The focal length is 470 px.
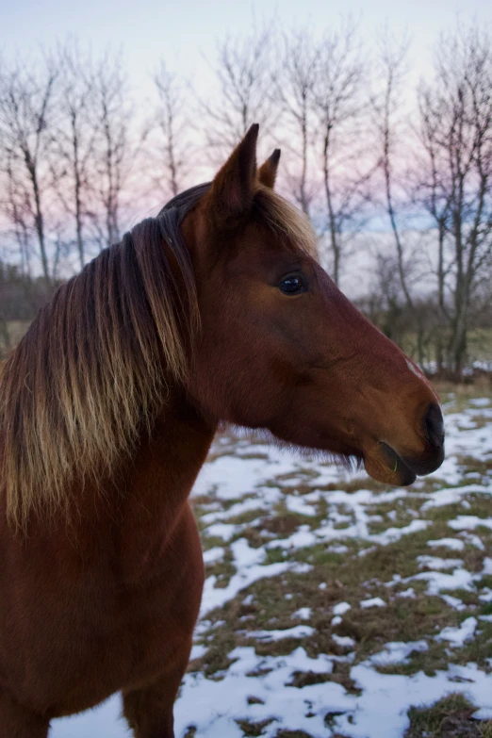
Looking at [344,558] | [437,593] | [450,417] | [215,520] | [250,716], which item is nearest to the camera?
[250,716]

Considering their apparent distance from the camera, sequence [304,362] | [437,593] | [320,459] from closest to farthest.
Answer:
[304,362] < [320,459] < [437,593]

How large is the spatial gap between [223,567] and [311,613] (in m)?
1.05

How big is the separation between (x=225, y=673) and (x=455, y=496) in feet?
11.8

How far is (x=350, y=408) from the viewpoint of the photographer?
1.46 metres

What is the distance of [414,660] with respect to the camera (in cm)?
296

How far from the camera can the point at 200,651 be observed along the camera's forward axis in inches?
129

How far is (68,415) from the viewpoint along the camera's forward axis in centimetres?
148

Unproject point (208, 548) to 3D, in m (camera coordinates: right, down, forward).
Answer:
(-0.38, 1.84, 4.79)

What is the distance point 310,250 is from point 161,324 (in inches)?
22.2

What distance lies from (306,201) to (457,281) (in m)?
5.30

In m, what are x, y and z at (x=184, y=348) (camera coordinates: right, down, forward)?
(-0.20, -0.07, 1.53)

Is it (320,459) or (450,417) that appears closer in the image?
(320,459)

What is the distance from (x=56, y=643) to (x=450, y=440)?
7315 mm

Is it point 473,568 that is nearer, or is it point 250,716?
point 250,716

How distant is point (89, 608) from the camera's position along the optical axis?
1.57 metres

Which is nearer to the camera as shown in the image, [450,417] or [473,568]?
[473,568]

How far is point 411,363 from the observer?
147 cm

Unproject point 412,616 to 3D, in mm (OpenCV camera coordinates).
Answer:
(1213, 1807, 3396)

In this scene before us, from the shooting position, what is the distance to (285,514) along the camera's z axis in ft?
17.7

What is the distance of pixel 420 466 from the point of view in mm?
1348

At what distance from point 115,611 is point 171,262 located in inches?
47.8

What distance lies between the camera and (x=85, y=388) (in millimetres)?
1478
